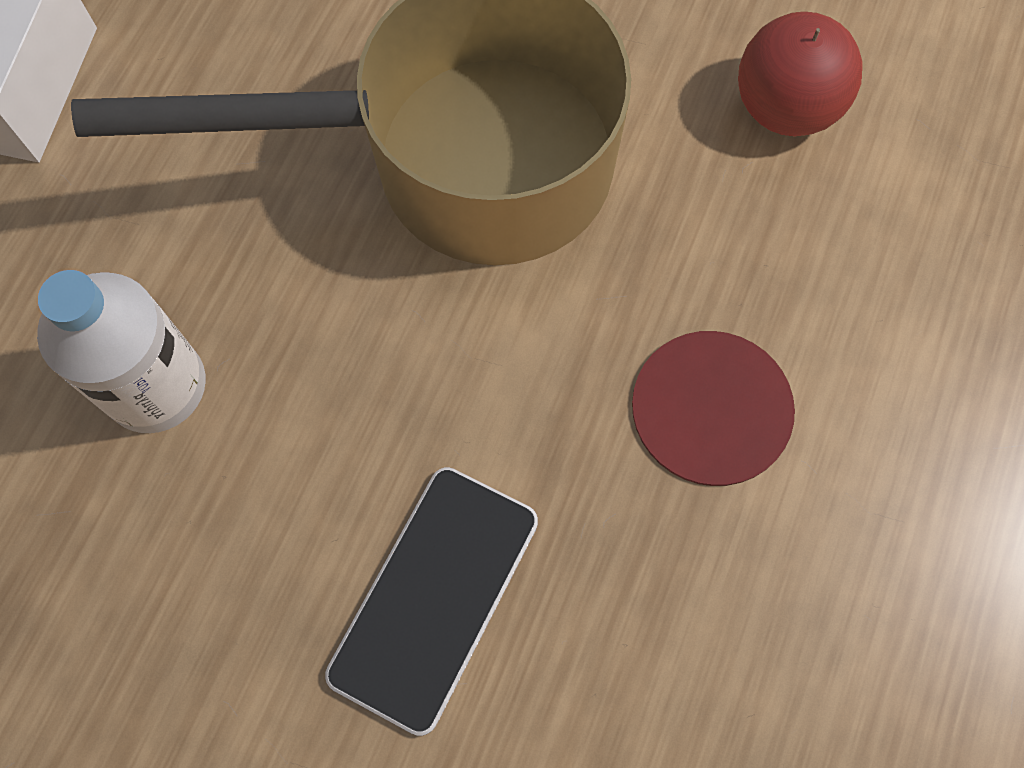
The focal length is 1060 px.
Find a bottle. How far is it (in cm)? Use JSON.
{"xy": [119, 349], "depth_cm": 58.4}
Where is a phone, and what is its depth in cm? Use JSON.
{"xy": [432, 601], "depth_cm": 63.9}
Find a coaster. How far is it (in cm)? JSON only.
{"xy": [713, 408], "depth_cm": 68.2}
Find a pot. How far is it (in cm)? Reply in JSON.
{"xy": [452, 120], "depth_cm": 75.3}
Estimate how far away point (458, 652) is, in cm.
62.9
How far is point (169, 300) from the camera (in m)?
0.713
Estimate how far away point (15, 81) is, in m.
0.699
